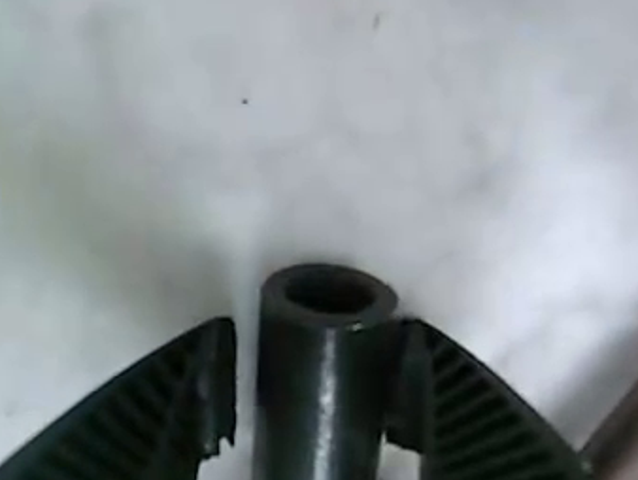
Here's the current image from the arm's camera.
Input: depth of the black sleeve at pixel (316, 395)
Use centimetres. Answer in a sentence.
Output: The photo places the black sleeve at pixel (316, 395) at a depth of 11.0 cm.
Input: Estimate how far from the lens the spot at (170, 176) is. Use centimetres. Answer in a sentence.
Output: Looking through the camera, the spot at (170, 176) is about 11.3 cm away.
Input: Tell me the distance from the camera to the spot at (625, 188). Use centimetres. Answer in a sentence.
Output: The spot at (625, 188) lies at roughly 11.7 cm from the camera.
